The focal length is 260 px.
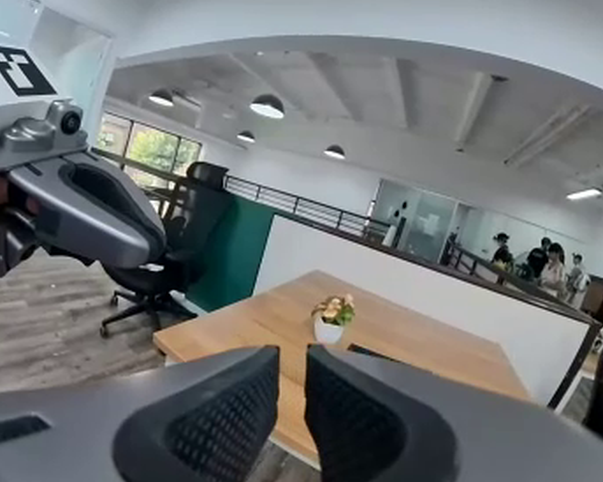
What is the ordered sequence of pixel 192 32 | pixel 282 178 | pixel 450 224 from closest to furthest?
pixel 192 32 → pixel 450 224 → pixel 282 178

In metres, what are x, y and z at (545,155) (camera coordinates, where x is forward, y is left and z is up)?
(4.325, -5.305, 1.727)

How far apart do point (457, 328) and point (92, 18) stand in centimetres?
439.5

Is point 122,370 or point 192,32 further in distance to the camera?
point 192,32

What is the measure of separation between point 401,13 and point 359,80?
3.532 meters

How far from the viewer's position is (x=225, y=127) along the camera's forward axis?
5741 millimetres

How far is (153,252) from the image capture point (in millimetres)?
159

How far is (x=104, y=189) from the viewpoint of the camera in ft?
0.576

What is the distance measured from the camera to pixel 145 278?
4.581 ft

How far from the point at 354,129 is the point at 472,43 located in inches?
207.98

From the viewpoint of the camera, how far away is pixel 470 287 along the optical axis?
118.1 centimetres

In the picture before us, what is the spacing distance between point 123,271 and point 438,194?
19.772 ft

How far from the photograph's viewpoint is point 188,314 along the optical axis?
193.6 centimetres

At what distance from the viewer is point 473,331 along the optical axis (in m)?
1.177

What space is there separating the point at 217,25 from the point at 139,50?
1266mm

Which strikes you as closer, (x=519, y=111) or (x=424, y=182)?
(x=519, y=111)

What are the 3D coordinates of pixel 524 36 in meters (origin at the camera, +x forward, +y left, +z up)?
(0.973, -1.288, 1.138)

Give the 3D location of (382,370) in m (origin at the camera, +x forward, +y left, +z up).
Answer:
(0.087, -0.028, -0.046)

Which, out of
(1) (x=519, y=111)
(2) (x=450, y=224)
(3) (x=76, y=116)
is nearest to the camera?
(3) (x=76, y=116)

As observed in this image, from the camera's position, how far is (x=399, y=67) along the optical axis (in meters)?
3.663

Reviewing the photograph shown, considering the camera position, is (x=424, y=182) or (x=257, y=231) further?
(x=424, y=182)

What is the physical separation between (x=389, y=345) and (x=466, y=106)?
5.118 metres

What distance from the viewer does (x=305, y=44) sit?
163.5 centimetres
